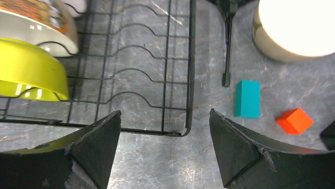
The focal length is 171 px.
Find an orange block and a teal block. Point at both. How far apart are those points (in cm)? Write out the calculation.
Orange block: at (293, 121), depth ≈ 21.8 cm
Teal block: at (247, 98), depth ≈ 22.7 cm
Difference in the image plane ≈ 6.2 cm
Depth difference = 22.7 − 21.8 = 0.9 cm
Total distance = √(difference in the image plane² + depth difference²) = √(6.2² + 0.9²) = 6.3 cm
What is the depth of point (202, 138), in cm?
24.1
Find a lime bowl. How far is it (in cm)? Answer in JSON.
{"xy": [29, 71], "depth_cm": 16.9}
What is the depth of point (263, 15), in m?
0.21
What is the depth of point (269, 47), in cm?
22.3
